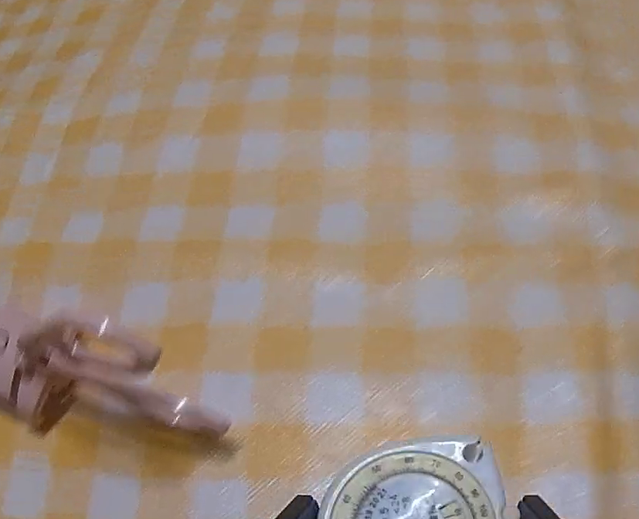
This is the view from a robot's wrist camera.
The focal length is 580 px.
<question>Find the pink eyelash curler. Give the pixel, then the depth in centimeters.</question>
<answer>(63,370), 21.9 cm</answer>
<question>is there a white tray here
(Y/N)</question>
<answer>N</answer>
<question>Distance of pixel (460,79) from the lens? Report lengths in centimeters. Tell me briefly.</question>
<answer>The camera sees pixel (460,79) at a depth of 30.9 cm.</answer>
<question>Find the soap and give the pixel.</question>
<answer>I can't tell, because I don't see any soap.</answer>
<question>Give me the depth of pixel (510,158). Report lengths in centimeters. Tell me briefly.</question>
<answer>Pixel (510,158) is at a depth of 27.7 cm.</answer>
